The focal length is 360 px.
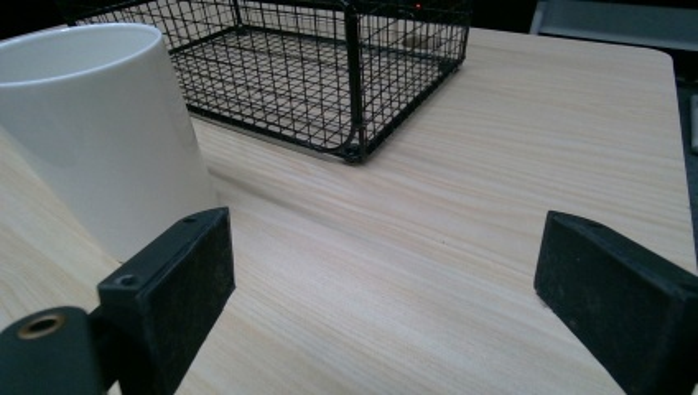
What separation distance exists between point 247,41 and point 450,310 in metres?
0.424

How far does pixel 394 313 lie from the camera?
0.535 ft

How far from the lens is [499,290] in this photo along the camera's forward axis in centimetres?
17.0

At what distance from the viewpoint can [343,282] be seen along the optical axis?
0.583 ft

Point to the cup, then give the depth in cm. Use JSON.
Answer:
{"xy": [101, 134], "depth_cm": 13.8}

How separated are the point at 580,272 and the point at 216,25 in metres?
0.566

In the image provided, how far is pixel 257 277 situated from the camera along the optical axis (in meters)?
0.182

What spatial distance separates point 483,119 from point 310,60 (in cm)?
20.6

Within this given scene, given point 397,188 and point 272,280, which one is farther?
point 397,188

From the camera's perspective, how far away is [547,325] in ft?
0.510

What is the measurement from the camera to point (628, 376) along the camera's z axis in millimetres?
66

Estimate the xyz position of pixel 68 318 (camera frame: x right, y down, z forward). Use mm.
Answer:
(-41, 18, 52)

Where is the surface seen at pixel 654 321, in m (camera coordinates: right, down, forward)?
(0.052, 0.021, 0.060)

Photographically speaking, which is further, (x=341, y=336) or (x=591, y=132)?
(x=591, y=132)

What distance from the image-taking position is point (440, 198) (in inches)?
8.68

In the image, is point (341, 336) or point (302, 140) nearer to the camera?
point (341, 336)

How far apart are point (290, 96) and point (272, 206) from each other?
0.145m

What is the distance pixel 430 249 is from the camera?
0.625ft
